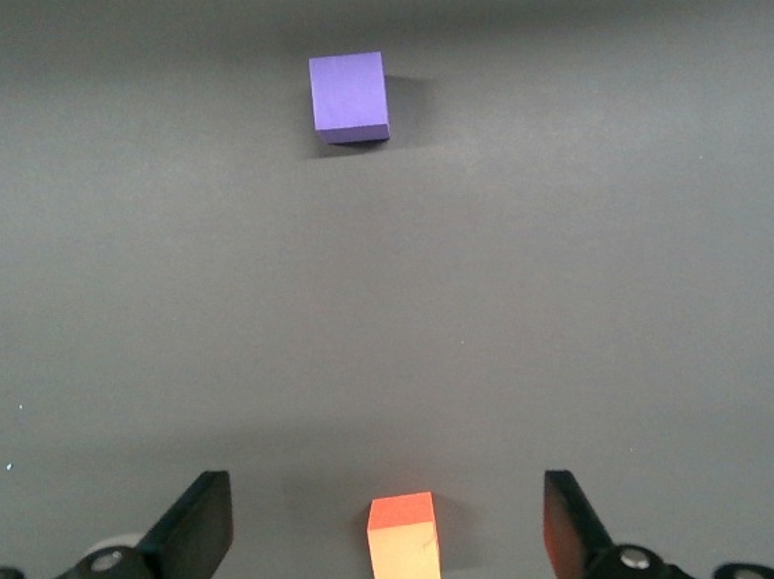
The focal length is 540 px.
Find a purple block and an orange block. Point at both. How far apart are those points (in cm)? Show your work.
Purple block: at (348, 91), depth ~ 44.0 cm
Orange block: at (403, 541), depth ~ 48.8 cm
Gap in the image plane ~ 39.6 cm
Depth gap = 48.8 - 44.0 = 4.8 cm
Straight-line distance = sqrt(gap in the image plane**2 + depth gap**2) = sqrt(39.6**2 + 4.8**2) = 39.9 cm
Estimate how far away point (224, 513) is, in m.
0.15
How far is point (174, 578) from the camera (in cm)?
12.0
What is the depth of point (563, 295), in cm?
51.9
